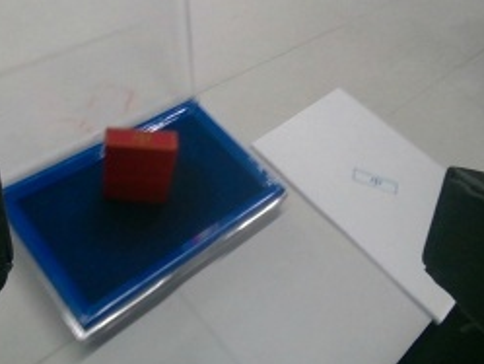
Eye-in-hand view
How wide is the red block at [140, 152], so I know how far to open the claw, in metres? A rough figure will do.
0.03
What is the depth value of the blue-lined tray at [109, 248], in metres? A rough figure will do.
0.20
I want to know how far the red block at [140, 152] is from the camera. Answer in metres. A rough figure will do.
0.19
